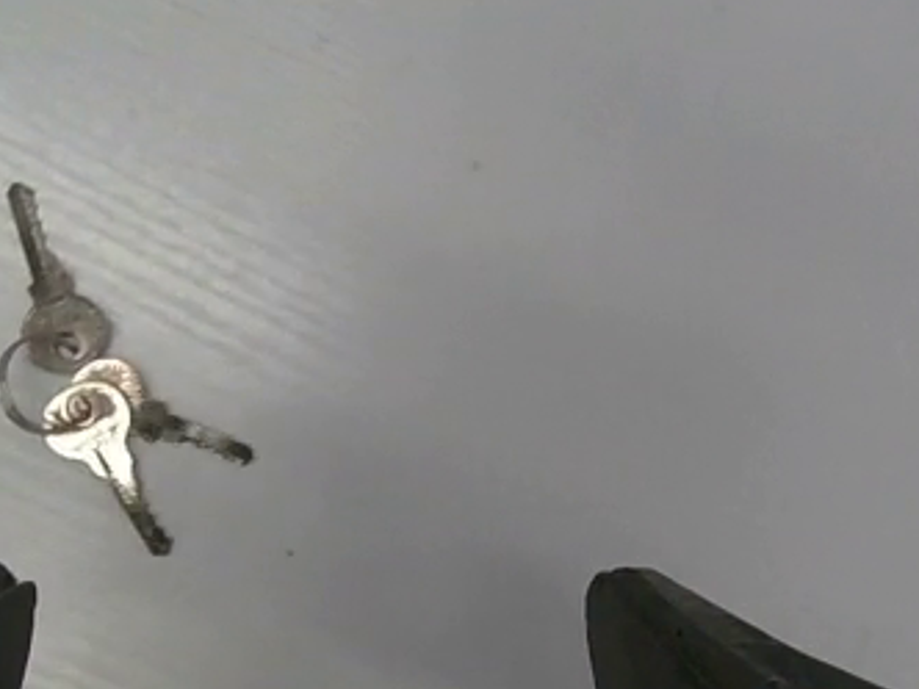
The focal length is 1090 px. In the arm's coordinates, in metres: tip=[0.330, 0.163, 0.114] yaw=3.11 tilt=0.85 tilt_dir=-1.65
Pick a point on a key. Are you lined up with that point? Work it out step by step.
Key: pixel (92, 413)
Spot straight below the gripper: (284, 511)
Offset right in the picture ≈ -0.044 m
Offset up in the picture ≈ 0.023 m
Picture right, in the arm's axes = (cos(yaw), sin(yaw)) = (cos(3.11), sin(3.11)) = (-1.000, 0.032)
Picture up, in the arm's axes = (-sin(yaw), cos(yaw)) = (-0.032, -1.000)
Move = offset right · picture right + offset up · picture up = -0.044 · (-1.000, 0.032) + 0.023 · (-0.032, -1.000) = (0.043, -0.024) m
Target = tip + move = (0.330, 0.163) + (0.043, -0.024) = (0.373, 0.139) m
Distance to move = √(0.043² + (-0.024)²) = 0.049 m
Lined up (within 0.02 m)? 0.049 ≥ 0.02, so no
